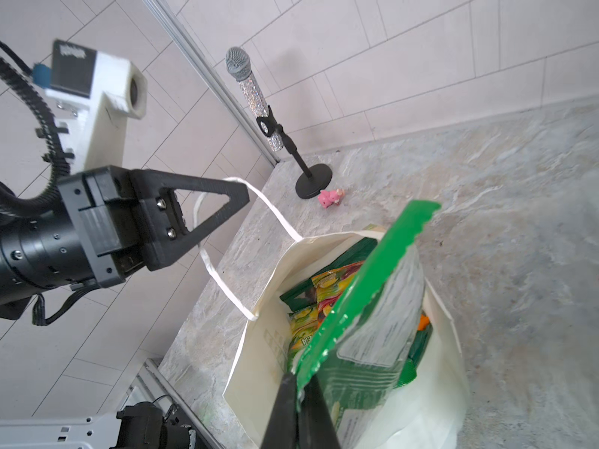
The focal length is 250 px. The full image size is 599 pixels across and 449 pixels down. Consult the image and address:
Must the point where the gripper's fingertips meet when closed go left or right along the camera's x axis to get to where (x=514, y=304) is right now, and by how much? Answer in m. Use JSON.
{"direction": "right", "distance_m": 0.279}

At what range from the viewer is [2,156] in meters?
0.515

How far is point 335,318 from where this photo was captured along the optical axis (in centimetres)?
8.6

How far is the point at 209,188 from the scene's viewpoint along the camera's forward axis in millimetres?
201

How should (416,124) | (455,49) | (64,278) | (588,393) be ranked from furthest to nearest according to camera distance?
(416,124)
(455,49)
(588,393)
(64,278)

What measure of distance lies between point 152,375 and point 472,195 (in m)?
0.815

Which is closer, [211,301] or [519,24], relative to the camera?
[519,24]

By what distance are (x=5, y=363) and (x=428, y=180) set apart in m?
0.949

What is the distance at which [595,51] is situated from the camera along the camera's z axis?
1.291 ft

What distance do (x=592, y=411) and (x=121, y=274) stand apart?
439 mm

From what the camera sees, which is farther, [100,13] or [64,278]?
[100,13]

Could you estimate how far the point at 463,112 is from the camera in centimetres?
53.2

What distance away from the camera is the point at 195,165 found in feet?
2.573

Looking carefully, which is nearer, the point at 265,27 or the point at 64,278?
the point at 64,278

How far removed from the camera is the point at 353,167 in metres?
0.666

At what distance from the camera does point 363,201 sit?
1.894 ft

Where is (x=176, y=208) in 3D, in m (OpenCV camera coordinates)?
(-0.102, -0.012, 0.209)

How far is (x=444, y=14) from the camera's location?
43.5cm

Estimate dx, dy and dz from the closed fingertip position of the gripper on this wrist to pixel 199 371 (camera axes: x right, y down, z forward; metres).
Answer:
(-0.229, 0.258, 0.468)

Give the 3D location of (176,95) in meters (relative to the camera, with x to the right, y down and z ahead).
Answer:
(-0.349, -0.340, 0.735)

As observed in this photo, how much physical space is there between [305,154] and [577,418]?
2.526 feet

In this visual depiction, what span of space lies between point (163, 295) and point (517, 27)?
0.944 metres

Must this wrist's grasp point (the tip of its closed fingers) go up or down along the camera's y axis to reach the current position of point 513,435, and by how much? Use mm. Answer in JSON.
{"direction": "down", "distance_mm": 156}

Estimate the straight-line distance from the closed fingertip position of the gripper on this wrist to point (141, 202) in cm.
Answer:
16.6

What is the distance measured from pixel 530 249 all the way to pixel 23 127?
934 millimetres

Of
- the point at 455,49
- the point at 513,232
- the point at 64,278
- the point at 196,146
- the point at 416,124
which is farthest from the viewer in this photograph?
the point at 196,146

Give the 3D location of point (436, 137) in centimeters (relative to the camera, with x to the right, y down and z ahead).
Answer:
(30.1, -17.5, 55.9)
